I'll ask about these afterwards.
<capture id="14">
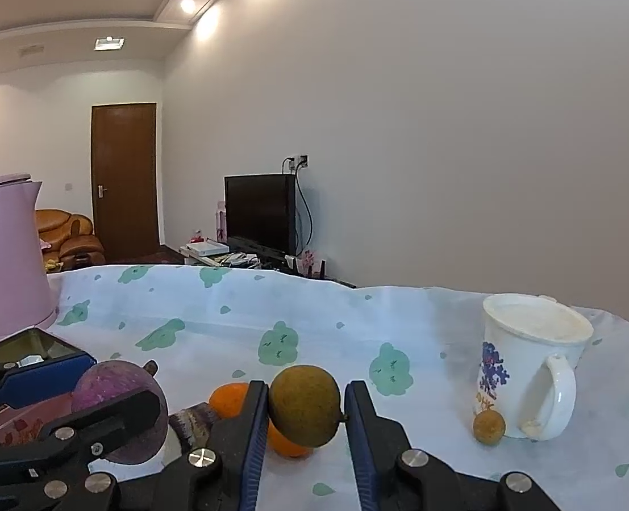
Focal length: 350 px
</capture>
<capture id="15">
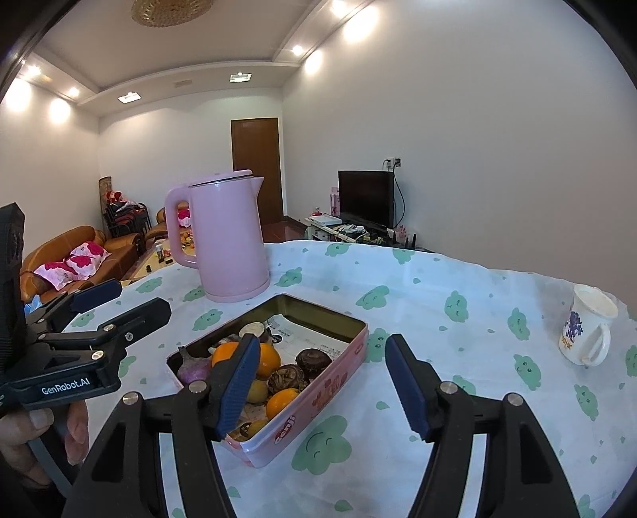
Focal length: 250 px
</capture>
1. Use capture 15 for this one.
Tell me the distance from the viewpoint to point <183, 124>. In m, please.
3.167
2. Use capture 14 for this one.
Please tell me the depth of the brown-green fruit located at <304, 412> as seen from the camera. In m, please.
0.101
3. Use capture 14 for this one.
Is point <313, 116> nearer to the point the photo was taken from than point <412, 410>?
No.
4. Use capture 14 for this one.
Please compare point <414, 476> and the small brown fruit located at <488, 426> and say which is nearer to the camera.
point <414, 476>
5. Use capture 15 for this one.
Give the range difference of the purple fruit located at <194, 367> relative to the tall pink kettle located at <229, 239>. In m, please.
-0.185
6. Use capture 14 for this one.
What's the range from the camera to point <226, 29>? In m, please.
2.510
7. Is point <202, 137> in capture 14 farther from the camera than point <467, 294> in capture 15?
Yes.
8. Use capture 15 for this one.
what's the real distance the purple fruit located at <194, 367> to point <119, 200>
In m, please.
4.253
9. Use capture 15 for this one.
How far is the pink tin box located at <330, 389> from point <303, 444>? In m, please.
0.063
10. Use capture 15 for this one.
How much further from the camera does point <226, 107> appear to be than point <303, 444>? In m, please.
3.198
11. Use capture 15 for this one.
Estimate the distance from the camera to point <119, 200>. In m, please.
2.798
